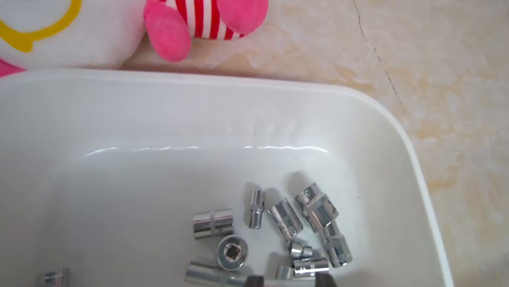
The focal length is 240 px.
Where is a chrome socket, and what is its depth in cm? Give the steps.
Location: (212, 223)
Edge pixels: (193, 226), (233, 220)
Size in the image = sqrt((233 - 193)**2 + (226 - 220)**2) = 40 px
True size ~ 2.7 cm
Distance = focal length * true size / size in the image = 240 * 2.7 / 40 = 16.2 cm
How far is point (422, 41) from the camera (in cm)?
30.6
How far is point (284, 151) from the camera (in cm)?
19.6
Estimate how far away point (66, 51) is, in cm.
14.3
